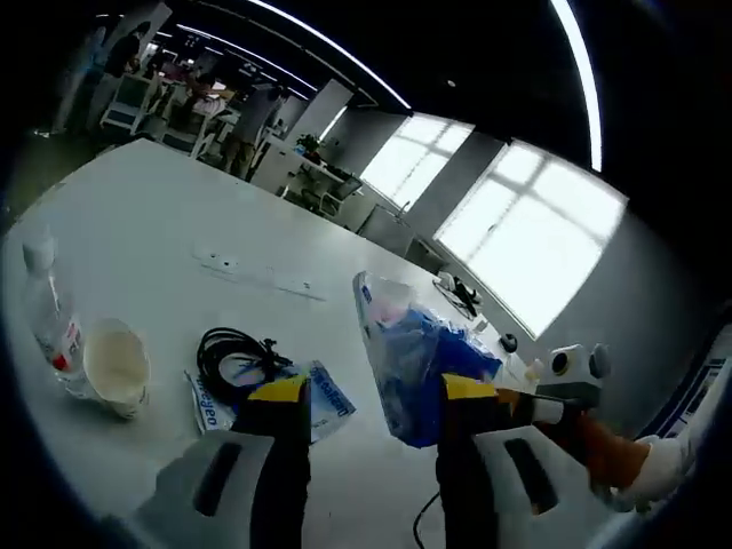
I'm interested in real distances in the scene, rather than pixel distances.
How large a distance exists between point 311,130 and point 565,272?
550.6 cm

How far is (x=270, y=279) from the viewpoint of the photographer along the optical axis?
0.473m

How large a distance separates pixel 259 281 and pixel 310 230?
1.477ft

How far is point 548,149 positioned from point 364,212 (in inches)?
115.53

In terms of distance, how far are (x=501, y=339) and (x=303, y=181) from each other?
128.58 inches

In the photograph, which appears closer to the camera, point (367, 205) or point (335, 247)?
point (335, 247)

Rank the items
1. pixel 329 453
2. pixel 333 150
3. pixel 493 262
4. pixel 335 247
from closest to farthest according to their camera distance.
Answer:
pixel 329 453 → pixel 335 247 → pixel 493 262 → pixel 333 150

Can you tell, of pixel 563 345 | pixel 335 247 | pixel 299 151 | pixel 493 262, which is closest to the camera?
pixel 335 247

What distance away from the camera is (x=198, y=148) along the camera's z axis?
162.3 centimetres

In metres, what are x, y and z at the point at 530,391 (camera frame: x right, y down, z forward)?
(0.828, 0.628, 0.963)

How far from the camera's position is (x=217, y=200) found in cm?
57.1

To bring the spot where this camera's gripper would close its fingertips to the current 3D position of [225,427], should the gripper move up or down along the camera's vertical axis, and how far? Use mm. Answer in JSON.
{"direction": "down", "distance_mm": 114}

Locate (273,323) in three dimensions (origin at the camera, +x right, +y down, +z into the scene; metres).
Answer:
(-0.170, 0.086, 0.383)

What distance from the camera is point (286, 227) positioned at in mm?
746

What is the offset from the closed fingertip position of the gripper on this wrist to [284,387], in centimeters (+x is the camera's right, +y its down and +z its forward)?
(-3.7, 0.0, -3.1)

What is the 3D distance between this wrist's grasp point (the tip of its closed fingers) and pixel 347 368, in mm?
310

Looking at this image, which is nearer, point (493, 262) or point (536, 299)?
point (536, 299)

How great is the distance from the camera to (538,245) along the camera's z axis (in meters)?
2.050

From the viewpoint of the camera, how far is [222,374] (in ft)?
0.770

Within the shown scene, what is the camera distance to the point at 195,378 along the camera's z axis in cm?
19.6

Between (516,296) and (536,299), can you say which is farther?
(516,296)

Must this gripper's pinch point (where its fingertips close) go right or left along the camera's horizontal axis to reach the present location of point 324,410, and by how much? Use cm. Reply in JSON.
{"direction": "left", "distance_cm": 6.5}

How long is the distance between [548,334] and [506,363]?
1.079 m

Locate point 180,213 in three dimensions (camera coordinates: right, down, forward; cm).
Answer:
(-43.9, -13.5, 40.7)

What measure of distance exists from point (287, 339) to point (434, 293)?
3.393 ft

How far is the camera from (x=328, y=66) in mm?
3634

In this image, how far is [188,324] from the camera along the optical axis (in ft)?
0.839
